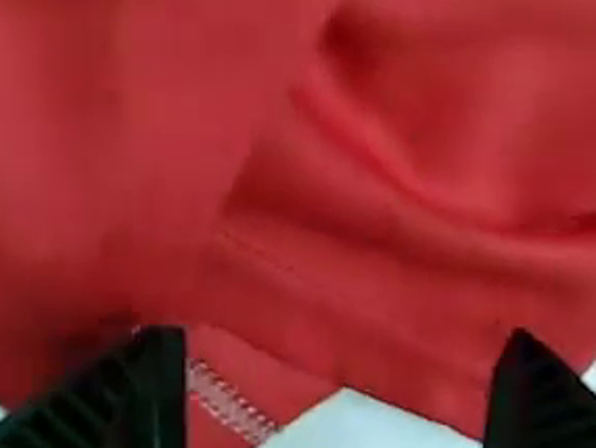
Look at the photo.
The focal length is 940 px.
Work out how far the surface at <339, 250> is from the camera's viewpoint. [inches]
roughly 7.1 in

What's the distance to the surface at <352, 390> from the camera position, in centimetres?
roughly 20.8 cm

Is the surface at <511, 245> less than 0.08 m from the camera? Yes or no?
no

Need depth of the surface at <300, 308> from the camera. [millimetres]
roughly 184 mm

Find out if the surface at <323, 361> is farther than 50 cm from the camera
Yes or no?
no

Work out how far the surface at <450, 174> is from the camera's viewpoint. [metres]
roughly 0.175 m

